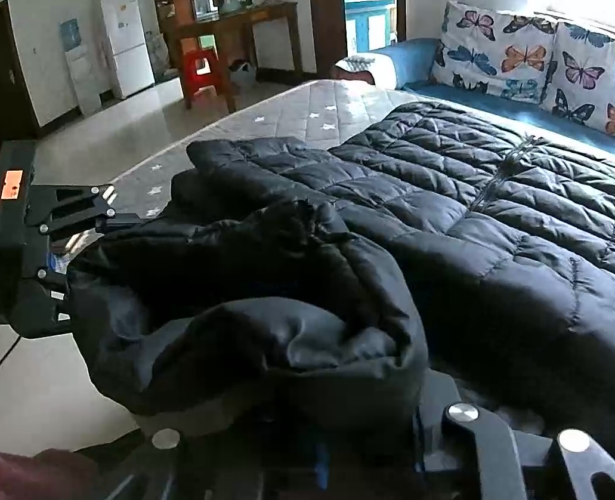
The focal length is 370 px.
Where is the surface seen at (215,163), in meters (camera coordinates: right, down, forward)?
(-0.083, -0.074, 0.308)

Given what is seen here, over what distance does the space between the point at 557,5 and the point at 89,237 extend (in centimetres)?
209.8

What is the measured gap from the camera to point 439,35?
4.691ft

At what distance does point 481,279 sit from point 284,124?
46.9 centimetres

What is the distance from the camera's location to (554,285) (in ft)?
0.554

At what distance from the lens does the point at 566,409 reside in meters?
0.146

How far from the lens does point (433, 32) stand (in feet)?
4.741

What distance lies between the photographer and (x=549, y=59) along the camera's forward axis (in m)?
1.074

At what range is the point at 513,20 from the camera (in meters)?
1.104

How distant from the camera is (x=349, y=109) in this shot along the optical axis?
1.913 ft

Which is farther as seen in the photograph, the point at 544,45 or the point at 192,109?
the point at 192,109

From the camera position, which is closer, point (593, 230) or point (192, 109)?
point (593, 230)

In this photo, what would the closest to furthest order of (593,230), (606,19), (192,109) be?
(593,230) → (606,19) → (192,109)

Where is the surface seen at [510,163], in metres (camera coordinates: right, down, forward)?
(0.219, -0.095, 0.347)

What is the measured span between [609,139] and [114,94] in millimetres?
3918

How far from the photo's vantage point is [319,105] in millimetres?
618

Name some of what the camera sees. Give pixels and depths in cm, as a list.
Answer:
- red plastic stool (201, 68): 254.7 cm
- white fridge (127, 39): 270.9 cm

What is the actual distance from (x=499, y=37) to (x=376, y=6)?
4.516 feet
